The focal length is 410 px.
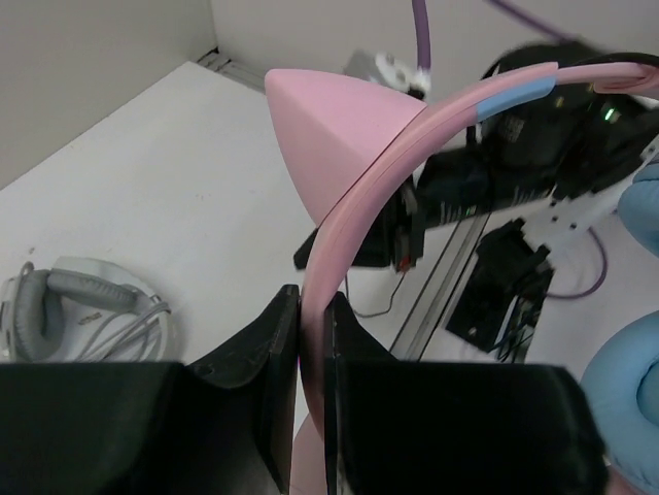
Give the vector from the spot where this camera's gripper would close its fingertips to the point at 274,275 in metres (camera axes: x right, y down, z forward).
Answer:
(-0.079, 0.022, 0.479)

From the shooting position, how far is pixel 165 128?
2.587 ft

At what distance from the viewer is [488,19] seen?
615 millimetres

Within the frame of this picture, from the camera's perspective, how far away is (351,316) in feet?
0.365

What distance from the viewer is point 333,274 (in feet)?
0.386

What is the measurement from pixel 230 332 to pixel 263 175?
0.302 m

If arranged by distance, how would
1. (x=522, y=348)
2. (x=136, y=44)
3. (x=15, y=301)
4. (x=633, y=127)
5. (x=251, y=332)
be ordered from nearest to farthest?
(x=251, y=332) → (x=633, y=127) → (x=15, y=301) → (x=522, y=348) → (x=136, y=44)

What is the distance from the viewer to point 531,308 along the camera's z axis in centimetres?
61.0

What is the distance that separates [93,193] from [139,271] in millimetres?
190

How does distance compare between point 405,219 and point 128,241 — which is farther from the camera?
point 128,241

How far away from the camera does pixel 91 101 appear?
2.467 feet

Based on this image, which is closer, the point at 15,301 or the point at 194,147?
the point at 15,301

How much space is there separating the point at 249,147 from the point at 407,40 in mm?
343

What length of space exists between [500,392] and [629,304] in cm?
76.1

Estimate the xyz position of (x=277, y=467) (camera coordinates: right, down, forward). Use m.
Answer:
(-0.009, 0.038, 0.071)

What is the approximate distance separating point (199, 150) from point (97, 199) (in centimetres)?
19.8

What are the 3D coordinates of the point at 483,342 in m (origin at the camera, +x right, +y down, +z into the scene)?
(0.220, 0.131, 0.578)

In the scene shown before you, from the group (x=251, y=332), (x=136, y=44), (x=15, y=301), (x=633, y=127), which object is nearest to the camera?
(x=251, y=332)

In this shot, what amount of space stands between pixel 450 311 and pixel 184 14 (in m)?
0.797

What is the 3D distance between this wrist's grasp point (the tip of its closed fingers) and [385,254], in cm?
18.2

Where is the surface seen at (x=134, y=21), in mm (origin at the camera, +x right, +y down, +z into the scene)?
(-365, -429, 748)

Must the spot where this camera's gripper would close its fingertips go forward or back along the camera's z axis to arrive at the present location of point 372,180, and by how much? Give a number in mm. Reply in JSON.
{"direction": "back", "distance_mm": 37}

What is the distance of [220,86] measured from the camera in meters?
0.871

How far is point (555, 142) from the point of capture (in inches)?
9.95

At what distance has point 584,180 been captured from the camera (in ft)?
0.956

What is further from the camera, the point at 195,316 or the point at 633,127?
the point at 195,316

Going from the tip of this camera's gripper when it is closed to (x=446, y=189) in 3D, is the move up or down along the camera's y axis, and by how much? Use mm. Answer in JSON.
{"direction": "up", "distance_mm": 60}
